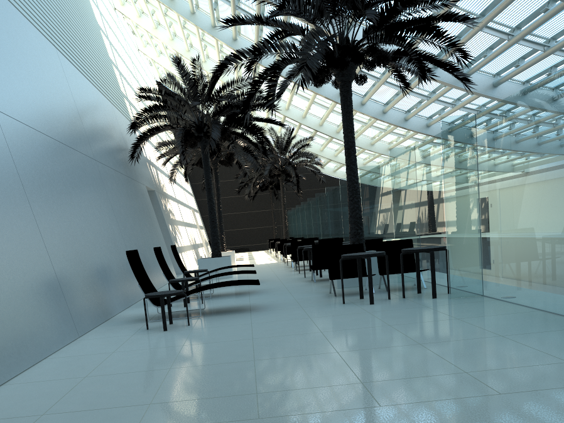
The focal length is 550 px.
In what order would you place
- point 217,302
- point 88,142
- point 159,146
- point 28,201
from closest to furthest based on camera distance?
point 28,201
point 217,302
point 88,142
point 159,146

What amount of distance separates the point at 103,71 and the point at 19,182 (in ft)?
38.4

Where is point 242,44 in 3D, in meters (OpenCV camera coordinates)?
(-1.62, -6.58, 23.27)

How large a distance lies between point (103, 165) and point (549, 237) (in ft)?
33.1

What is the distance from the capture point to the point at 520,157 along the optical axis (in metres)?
7.03

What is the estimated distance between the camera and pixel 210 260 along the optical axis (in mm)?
16405

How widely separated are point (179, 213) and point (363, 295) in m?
18.6

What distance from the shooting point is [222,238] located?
2274cm

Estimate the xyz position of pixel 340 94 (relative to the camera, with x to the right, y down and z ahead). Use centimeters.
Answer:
(118, -232, 1167)

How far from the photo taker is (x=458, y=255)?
819 centimetres

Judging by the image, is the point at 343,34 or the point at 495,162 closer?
the point at 495,162

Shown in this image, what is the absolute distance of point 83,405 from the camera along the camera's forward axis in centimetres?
409

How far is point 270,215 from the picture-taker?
1647 inches

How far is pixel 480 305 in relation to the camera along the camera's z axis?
730 cm

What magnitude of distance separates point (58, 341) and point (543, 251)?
19.8 ft

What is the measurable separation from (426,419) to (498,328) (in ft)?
9.48

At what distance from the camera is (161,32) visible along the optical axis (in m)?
29.2

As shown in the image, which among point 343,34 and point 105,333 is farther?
point 343,34

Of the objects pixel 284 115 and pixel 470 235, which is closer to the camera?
pixel 470 235

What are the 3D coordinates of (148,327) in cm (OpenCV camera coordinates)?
(-198, 171, 792)

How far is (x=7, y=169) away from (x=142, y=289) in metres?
2.53

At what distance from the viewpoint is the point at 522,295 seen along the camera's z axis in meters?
7.03

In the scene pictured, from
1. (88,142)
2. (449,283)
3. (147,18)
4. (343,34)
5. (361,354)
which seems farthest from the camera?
(147,18)
